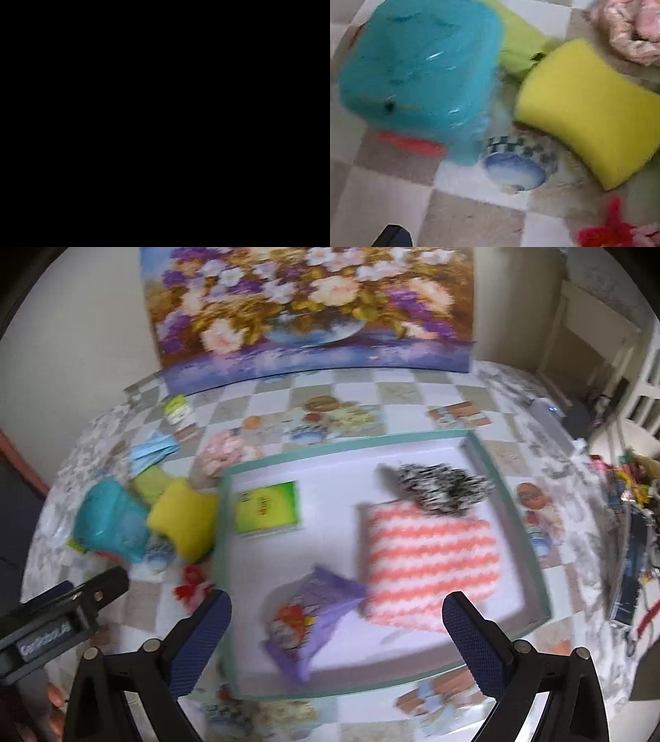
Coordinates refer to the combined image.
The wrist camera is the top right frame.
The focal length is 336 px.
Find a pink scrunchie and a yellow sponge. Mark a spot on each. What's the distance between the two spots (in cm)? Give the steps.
Pink scrunchie: at (635, 23), depth ≈ 25.8 cm
Yellow sponge: at (593, 110), depth ≈ 21.3 cm
Gap in the image plane ≈ 8.8 cm
Depth gap = 25.8 − 21.3 = 4.5 cm
Distance = √(gap in the image plane² + depth gap²) = √(8.8² + 4.5²) = 9.9 cm
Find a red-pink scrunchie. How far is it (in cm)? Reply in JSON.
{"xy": [620, 242], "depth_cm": 19.4}
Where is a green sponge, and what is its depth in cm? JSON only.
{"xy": [521, 33], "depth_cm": 25.1}
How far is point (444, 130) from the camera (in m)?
0.153
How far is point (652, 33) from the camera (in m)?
0.248
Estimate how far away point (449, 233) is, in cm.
20.6
